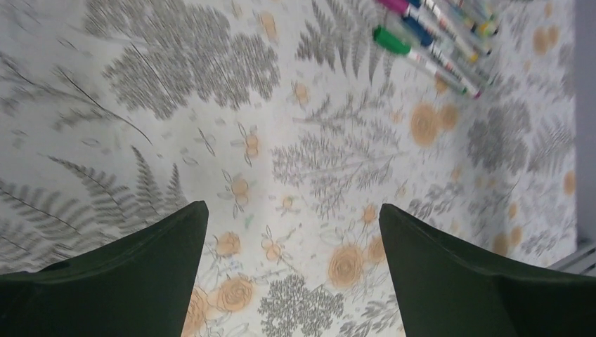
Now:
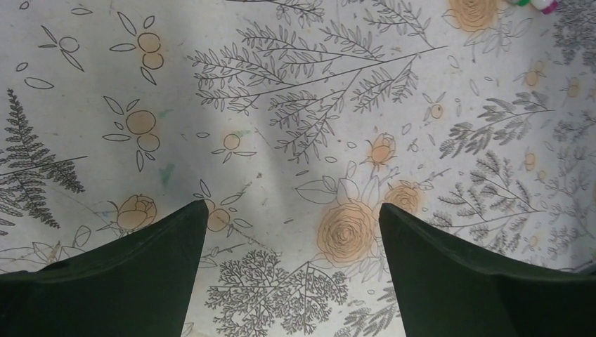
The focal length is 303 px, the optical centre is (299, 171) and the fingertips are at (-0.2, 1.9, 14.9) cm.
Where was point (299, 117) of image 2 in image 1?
[326, 190]
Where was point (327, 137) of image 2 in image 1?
[340, 203]
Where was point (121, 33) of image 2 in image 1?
[237, 134]
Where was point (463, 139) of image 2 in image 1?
[416, 209]
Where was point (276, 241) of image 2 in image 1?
[305, 269]
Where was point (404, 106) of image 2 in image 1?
[384, 187]
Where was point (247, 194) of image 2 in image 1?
[292, 237]
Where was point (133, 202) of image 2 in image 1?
[227, 237]
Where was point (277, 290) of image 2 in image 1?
[302, 303]
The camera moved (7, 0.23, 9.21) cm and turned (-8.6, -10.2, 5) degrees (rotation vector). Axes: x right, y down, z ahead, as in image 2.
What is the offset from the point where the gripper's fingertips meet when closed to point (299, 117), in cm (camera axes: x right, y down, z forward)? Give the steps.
Same point in image 1: (326, 190)
Lens distortion: small
Corrected for the turn = (326, 190) rotated by (8.6, 10.2, -5) degrees = (382, 139)
Parallax in x = 382 - 299 = 83 px
Pixels from centre = 382 - 299 = 83 px
Depth = (focal length * move right - pixels from centre * move ahead) / parallax = (303 * 7 - 83 * 9.21) / 83 = (2121 - 764.43) / 83 = 1356.57 / 83 = 16.3 cm
Right of the camera = (x - centre x) * depth / focal length = (299 - 299) * 16.3 / 303 = 0.0 cm
Down from the camera = (y - centre y) * depth / focal length = (117 - 171) * 16.3 / 303 = -2.9 cm
Offset = (right, down, depth) - fingertips = (0.0, -2.9, 16.3) - (-0.2, 1.9, 14.9) = (0.2, -4.8, 1.4) cm
Between the fingers? no
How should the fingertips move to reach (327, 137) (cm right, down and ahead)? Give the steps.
Same point in image 1: (340, 203)
Lens distortion: small
Corrected for the turn = (340, 203) rotated by (8.6, 10.2, -5) degrees = (397, 151)
Parallax in x = 397 - 327 = 70 px
Pixels from centre = 397 - 299 = 98 px
Depth = (focal length * move right - pixels from centre * move ahead) / parallax = (303 * 7 - 98 * 9.21) / 70 = (2121 - 902.58) / 70 = 1218.42 / 70 = 17.4 cm
Right of the camera = (x - centre x) * depth / focal length = (327 - 299) * 17.4 / 303 = 1.6 cm
Down from the camera = (y - centre y) * depth / focal length = (137 - 171) * 17.4 / 303 = -2.0 cm
Offset = (right, down, depth) - fingertips = (1.6, -2.0, 17.4) - (-0.2, 1.9, 14.9) = (1.8, -3.9, 2.5) cm
Between the fingers? no
